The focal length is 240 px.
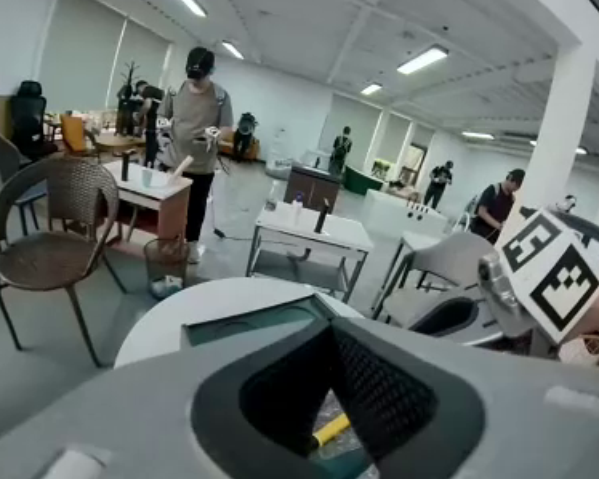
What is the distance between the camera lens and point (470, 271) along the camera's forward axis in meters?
1.049

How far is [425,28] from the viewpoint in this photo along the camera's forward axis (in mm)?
1695

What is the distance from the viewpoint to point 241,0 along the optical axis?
2452 mm

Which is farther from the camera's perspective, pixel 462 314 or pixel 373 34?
pixel 373 34

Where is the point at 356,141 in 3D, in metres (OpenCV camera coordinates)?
(1.173, -2.043, 4.667)

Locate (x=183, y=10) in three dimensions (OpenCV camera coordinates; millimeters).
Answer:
(-2271, -3974, 3011)

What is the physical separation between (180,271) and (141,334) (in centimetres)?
103.7

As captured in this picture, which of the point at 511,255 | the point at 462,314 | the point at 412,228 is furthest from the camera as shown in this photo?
the point at 412,228

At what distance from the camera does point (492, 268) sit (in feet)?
0.610

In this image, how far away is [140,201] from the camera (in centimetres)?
129.6

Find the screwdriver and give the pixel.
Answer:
[330,430]

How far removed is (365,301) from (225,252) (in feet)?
4.613

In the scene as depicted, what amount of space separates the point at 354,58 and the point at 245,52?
2.404 metres

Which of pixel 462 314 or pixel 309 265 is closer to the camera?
pixel 462 314

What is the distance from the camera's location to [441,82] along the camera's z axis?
3.252 meters

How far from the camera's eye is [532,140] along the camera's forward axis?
333.8cm

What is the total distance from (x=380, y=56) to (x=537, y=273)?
173.71 inches

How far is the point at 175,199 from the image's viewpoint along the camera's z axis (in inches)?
58.01
